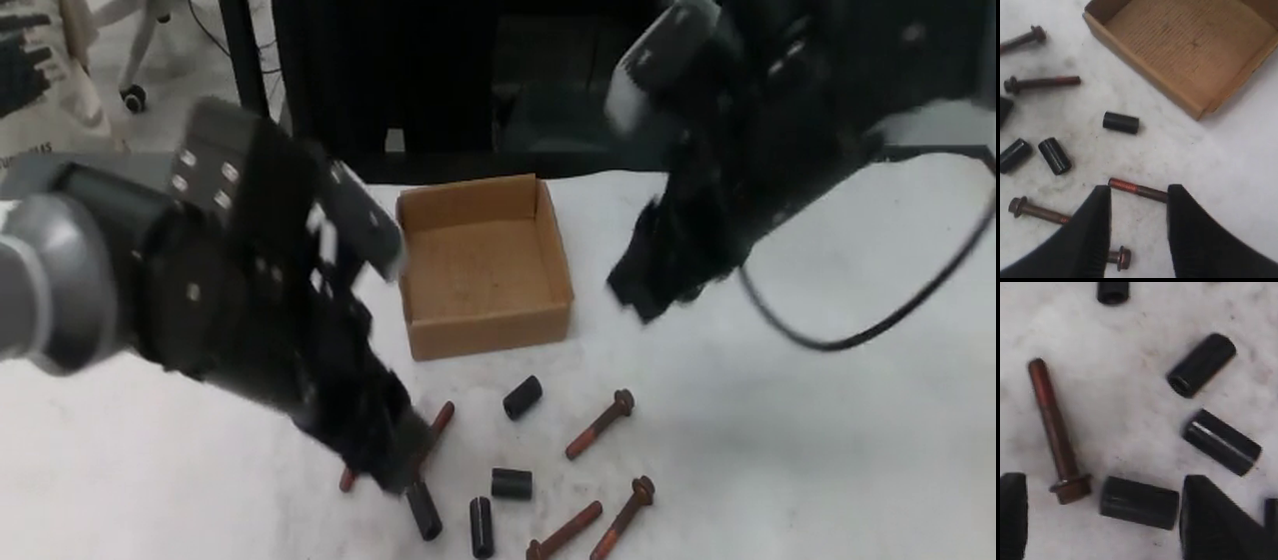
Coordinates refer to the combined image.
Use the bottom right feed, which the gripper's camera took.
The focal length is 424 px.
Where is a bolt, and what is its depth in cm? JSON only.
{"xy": [1055, 428], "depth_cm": 20.1}
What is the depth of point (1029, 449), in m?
0.207
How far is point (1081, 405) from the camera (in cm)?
21.5
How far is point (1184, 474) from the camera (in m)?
0.207
